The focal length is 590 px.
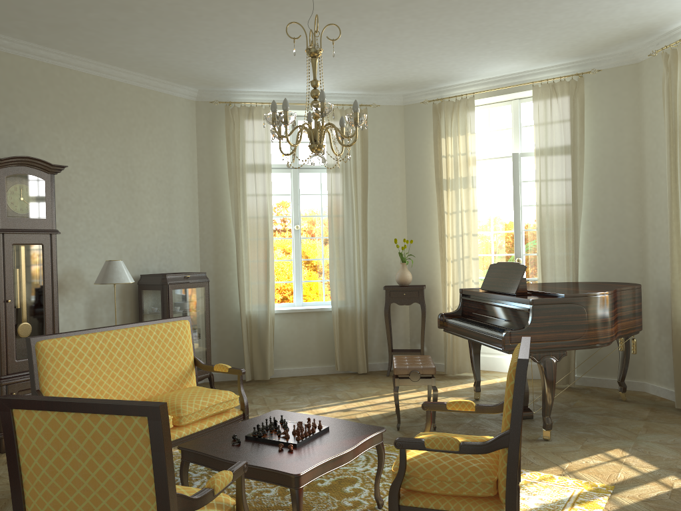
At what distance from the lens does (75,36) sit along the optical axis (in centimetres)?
537

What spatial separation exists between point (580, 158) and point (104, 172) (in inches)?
202

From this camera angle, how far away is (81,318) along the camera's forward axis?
599 cm

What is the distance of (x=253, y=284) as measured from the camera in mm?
7300

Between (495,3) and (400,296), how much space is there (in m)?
3.62

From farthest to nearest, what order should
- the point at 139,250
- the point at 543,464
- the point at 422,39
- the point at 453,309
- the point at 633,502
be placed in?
the point at 453,309, the point at 139,250, the point at 422,39, the point at 543,464, the point at 633,502

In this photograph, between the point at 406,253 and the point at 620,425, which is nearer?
the point at 620,425

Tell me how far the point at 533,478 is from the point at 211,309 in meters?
4.52

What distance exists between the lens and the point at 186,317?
15.6 ft

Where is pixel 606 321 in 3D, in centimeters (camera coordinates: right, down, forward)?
(220, 54, 488)

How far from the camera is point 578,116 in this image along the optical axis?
6423 mm

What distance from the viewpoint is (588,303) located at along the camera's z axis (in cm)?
480

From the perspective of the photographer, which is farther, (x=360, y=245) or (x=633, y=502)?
(x=360, y=245)

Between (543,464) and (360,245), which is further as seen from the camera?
(360,245)

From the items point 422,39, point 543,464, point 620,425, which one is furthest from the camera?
point 422,39

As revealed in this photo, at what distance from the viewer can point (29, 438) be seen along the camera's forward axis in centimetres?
211

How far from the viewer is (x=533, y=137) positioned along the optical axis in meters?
7.20

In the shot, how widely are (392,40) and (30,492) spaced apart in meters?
4.89

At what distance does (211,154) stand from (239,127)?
19.0 inches

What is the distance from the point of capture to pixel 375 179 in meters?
7.75

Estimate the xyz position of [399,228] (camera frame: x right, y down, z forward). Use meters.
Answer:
(0.78, -0.36, 7.81)

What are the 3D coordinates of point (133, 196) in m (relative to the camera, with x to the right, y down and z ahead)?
(-2.30, -0.65, 6.53)

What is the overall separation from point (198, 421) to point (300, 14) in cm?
339
